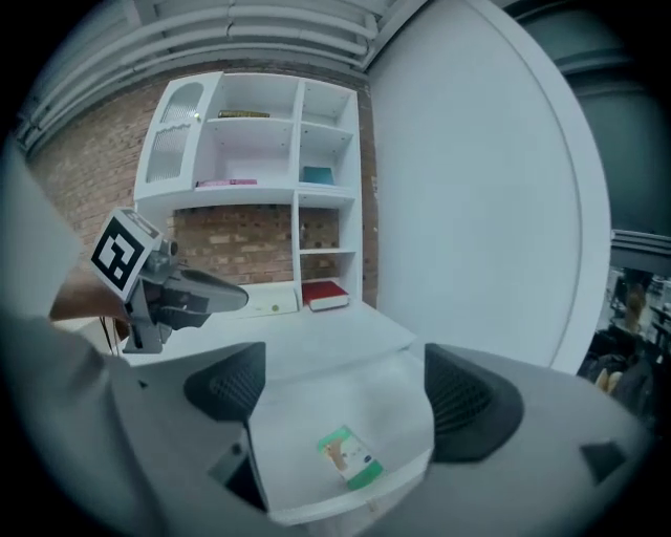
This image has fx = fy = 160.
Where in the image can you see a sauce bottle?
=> Can't see any sauce bottle.
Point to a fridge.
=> Can't see any fridge.
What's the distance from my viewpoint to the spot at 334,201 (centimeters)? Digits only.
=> 74.2
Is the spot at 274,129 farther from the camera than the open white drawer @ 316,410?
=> Yep.
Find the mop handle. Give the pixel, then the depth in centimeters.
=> Mop handle not visible.
